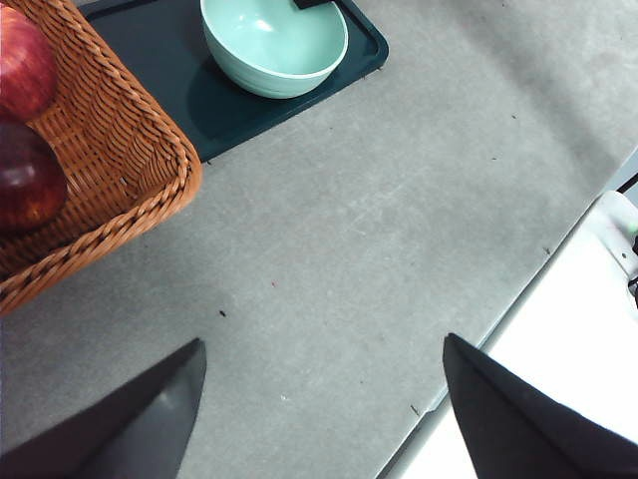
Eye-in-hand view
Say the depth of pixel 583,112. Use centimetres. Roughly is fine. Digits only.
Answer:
56
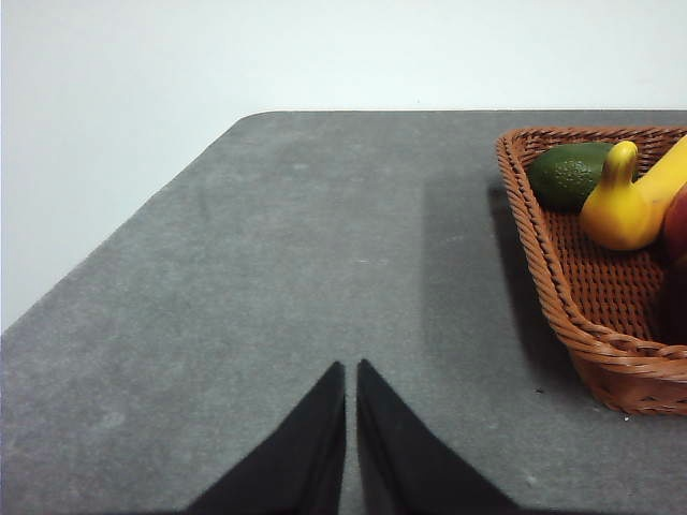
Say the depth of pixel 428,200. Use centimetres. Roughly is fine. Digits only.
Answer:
47
